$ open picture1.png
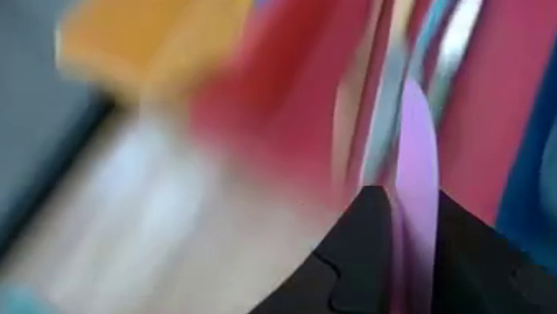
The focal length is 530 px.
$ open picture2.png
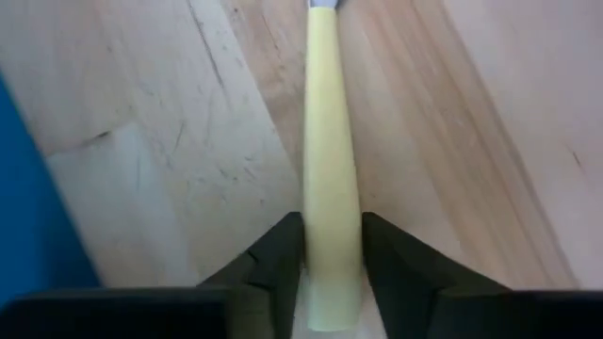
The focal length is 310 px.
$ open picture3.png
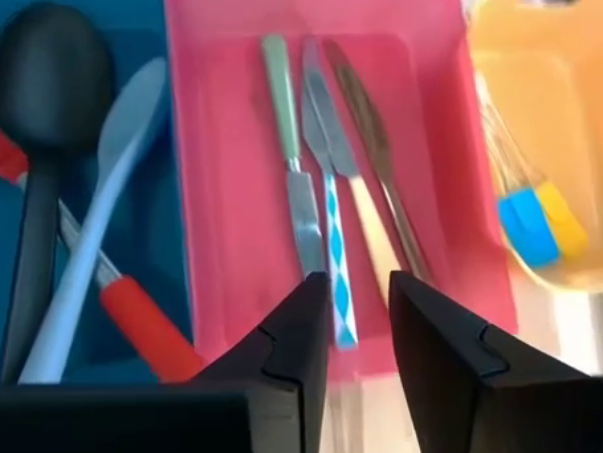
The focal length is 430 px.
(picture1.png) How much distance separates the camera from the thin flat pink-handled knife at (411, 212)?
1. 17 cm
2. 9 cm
2
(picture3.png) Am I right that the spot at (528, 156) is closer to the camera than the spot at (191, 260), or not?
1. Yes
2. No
2
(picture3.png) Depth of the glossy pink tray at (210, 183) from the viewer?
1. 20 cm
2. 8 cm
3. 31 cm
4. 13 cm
3
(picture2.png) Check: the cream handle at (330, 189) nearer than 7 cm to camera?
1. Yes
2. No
2
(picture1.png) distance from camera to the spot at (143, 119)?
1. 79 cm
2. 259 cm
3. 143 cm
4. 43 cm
4
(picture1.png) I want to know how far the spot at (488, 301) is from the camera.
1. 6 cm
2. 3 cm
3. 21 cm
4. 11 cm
1
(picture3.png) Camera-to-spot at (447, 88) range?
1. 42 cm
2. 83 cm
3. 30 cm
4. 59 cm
3
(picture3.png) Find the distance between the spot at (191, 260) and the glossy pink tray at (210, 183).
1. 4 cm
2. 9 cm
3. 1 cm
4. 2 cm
2
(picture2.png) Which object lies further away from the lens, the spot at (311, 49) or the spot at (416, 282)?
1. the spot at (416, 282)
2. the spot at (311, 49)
2
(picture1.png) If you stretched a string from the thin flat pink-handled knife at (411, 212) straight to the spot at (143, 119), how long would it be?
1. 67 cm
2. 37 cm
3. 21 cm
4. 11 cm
2
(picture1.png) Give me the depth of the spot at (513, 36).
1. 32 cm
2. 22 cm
1
